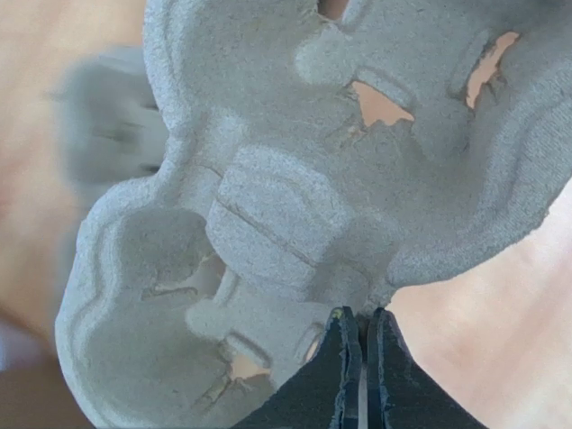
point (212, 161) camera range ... 15 cm.
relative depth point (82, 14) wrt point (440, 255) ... 38 cm.
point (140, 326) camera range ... 19 cm.
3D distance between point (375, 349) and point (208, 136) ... 7 cm.
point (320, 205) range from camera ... 14 cm.
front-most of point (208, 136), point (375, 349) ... Point (375, 349).
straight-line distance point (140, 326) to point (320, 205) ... 8 cm.
